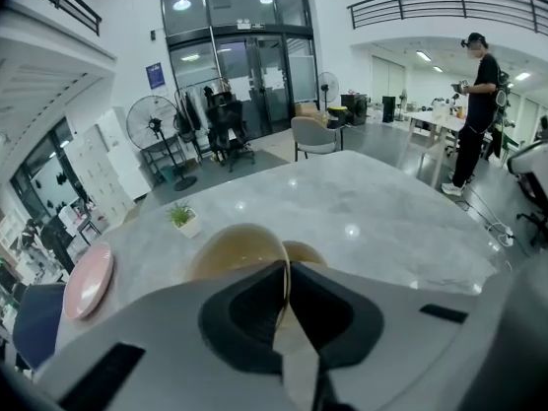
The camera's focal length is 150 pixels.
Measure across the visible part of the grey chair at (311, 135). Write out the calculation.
Physical size: about 38.9 cm
Edges: (294, 138), (336, 133)
Size in the image = sqrt((336 - 294)^2 + (138 - 133)^2) = 42 px
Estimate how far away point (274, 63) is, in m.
2.936
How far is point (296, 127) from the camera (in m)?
1.277
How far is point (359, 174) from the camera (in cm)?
42.4
